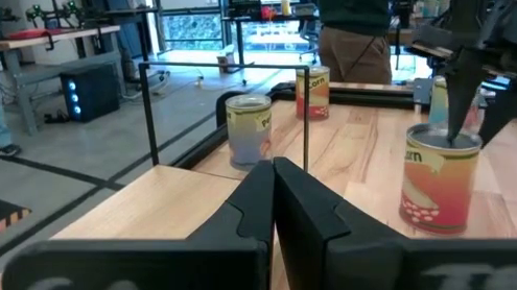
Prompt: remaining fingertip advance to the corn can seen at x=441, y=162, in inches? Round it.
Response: 8 in

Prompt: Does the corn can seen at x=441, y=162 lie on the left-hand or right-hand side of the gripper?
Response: Right

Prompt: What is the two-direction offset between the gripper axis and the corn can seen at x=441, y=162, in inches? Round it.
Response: 7 in right, then 4 in down

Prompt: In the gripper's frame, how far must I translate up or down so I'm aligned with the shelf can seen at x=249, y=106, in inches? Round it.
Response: 4 in down

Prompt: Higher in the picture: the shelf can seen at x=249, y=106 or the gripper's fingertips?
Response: The shelf can seen at x=249, y=106

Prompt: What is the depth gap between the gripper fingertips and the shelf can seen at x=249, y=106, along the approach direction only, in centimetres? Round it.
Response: 36 cm

